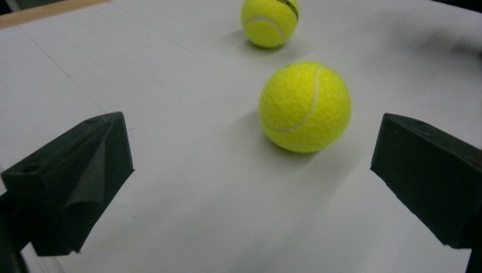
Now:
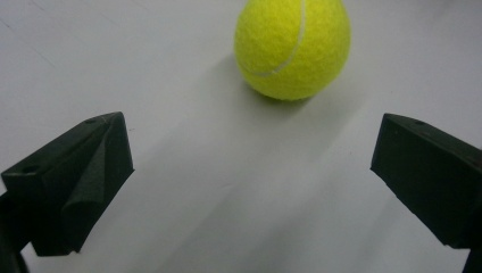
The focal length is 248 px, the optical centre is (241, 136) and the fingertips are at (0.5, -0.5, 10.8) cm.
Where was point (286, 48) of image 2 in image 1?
[303, 113]
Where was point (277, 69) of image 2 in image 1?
[295, 128]
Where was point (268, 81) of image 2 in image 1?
[287, 136]
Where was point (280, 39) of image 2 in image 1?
[298, 106]
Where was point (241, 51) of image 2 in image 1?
[266, 112]
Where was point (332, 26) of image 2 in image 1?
[337, 99]
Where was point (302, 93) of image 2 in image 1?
[313, 148]
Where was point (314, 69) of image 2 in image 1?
[323, 130]
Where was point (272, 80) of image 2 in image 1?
[290, 135]
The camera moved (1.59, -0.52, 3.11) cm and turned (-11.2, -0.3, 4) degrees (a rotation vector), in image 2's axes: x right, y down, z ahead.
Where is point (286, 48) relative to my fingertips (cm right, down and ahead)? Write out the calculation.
Match in image 1: (303, 113)
Lens distortion: small, but the point shifts too little to triangulate reliably
Depth ≈ 11.8 cm
Right of the camera = (x - centre x) * depth / focal length = (286 - 241) * 11.8 / 248 = 2.1 cm
Down from the camera = (y - centre y) * depth / focal length = (48 - 136) * 11.8 / 248 = -4.2 cm
Offset = (right, down, depth) - fingertips = (2.1, -4.2, 11.8) - (0.5, -0.5, 10.8) = (1.6, -3.7, 1.0) cm
Is that point where the fingertips would close? no
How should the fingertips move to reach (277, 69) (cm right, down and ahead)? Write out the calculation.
Match in image 1: (295, 128)
Lens distortion: small
With the camera's turn undone = (295, 128) rotated by (11.2, 0.3, -4) degrees = (295, 75)
Parallax in x = 295 - 277 = 18 px
Pixels from centre = 295 - 241 = 54 px
Depth = (focal length * move right - pixels from centre * move ahead) / parallax = (248 * 1.59 - 54 * 3.11) / 18 = (394.32 - 167.94) / 18 = 226.38 / 18 = 12.6 cm
Right of the camera = (x - centre x) * depth / focal length = (277 - 241) * 12.6 / 248 = 1.8 cm
Down from the camera = (y - centre y) * depth / focal length = (69 - 136) * 12.6 / 248 = -3.4 cm
Offset = (right, down, depth) - fingertips = (1.8, -3.4, 12.6) - (0.5, -0.5, 10.8) = (1.3, -2.9, 1.8) cm
Is that point where the fingertips would close? no
